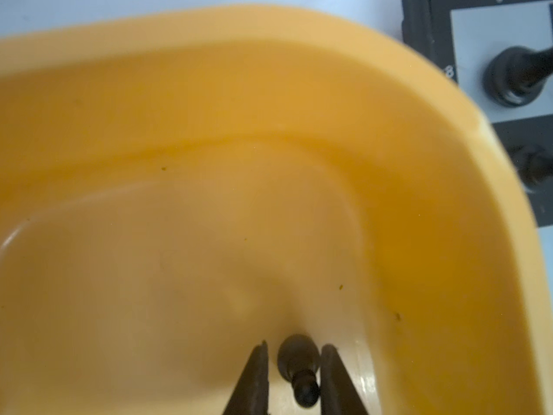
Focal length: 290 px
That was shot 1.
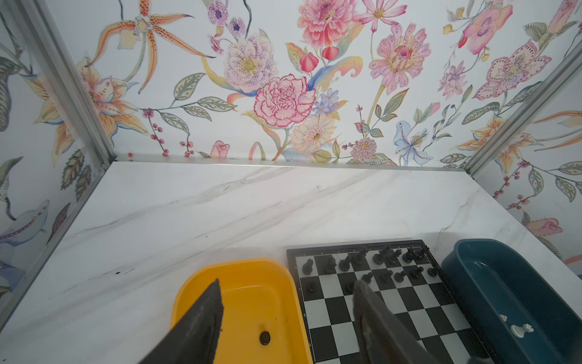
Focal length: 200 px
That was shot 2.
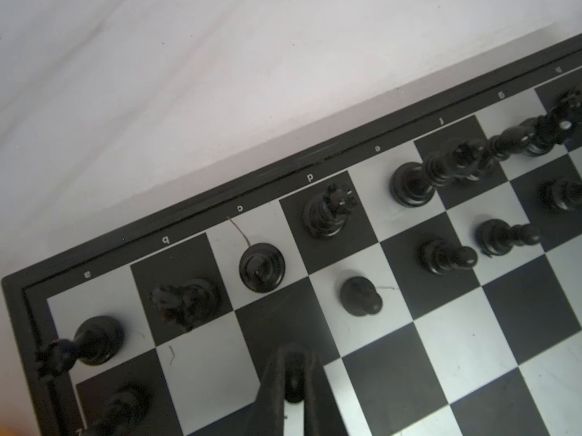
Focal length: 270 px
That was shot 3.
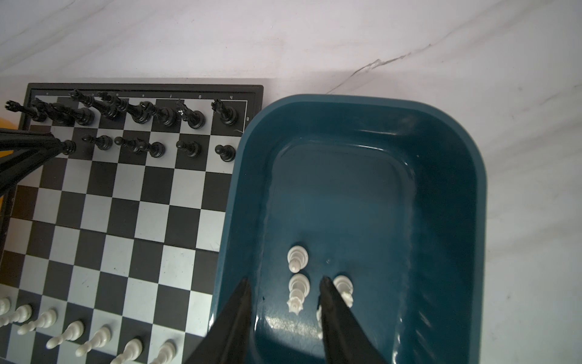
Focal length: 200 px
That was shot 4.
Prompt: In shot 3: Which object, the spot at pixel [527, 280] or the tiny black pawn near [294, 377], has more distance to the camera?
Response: the spot at pixel [527, 280]

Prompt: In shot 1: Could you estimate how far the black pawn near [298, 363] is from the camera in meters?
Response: 0.104 m

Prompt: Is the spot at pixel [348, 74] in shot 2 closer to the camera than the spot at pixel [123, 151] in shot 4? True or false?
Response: false

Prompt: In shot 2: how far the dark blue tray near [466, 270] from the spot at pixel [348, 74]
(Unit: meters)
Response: 0.460 m

